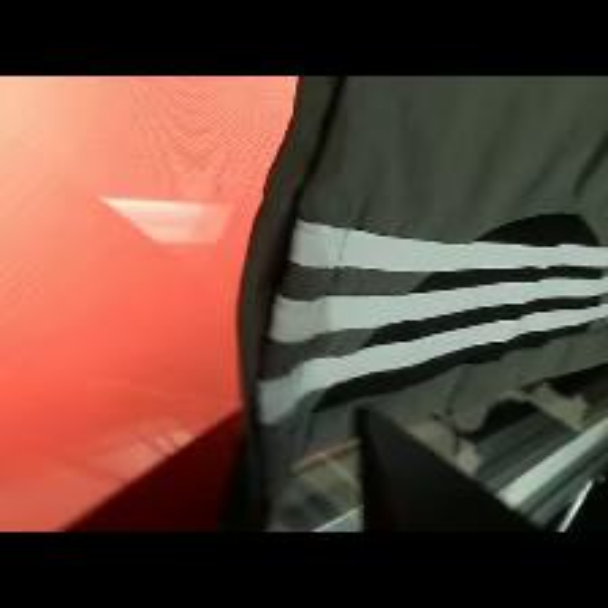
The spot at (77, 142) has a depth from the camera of 4.4 inches.
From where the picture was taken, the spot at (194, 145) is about 5.0 inches away.
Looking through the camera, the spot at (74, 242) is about 4.8 inches away.
